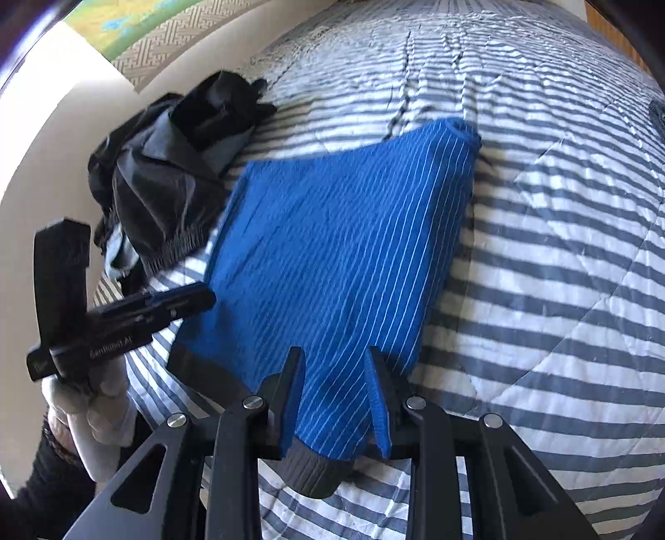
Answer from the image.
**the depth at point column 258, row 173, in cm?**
About 20.8 cm.

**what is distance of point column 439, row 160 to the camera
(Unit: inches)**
About 4.7 in.

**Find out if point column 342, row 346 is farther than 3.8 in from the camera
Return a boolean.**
True

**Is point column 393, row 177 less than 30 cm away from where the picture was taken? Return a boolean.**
True

